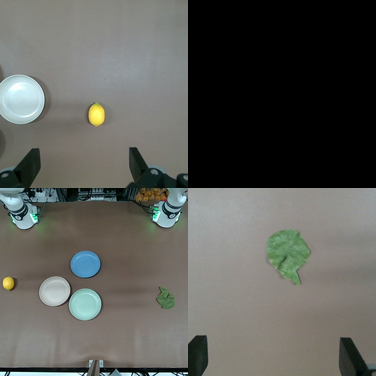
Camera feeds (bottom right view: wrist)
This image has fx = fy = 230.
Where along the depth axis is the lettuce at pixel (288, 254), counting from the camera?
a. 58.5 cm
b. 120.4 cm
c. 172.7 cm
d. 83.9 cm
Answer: a
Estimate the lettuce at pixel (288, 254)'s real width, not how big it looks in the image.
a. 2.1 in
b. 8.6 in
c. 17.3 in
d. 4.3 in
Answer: d
